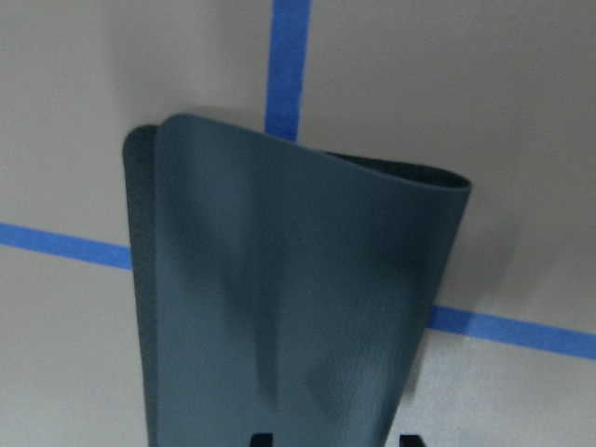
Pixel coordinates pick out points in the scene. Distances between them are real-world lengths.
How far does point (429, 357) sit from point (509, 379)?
2.9cm

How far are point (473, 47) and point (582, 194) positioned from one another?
51 mm

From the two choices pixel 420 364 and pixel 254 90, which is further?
pixel 420 364

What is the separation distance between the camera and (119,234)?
155mm

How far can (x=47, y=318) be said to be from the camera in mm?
181

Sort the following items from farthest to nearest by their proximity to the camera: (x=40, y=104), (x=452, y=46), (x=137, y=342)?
(x=137, y=342)
(x=40, y=104)
(x=452, y=46)

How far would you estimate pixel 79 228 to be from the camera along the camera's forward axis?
0.157 m

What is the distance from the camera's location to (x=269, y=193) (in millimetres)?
125

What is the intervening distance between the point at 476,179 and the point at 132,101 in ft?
0.344

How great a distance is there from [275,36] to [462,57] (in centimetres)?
4.9

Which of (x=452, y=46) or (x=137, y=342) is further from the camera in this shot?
(x=137, y=342)

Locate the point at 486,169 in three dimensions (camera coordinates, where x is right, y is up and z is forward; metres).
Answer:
(0.053, 0.015, 0.121)

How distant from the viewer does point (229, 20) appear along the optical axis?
0.116 metres

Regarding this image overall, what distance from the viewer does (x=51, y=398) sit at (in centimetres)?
20.5

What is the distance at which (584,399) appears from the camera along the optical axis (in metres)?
0.148

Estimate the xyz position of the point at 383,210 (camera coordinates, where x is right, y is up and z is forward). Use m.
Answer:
(0.023, 0.003, 0.116)

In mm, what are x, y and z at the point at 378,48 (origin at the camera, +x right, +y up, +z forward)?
(21, 45, 112)

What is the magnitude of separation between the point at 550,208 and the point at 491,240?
0.018m

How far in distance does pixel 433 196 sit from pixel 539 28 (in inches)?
1.86

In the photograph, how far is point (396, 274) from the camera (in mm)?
123

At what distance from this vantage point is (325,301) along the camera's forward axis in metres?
0.133

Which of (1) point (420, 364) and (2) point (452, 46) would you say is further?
(1) point (420, 364)

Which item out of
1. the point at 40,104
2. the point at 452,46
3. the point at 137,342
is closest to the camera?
the point at 452,46
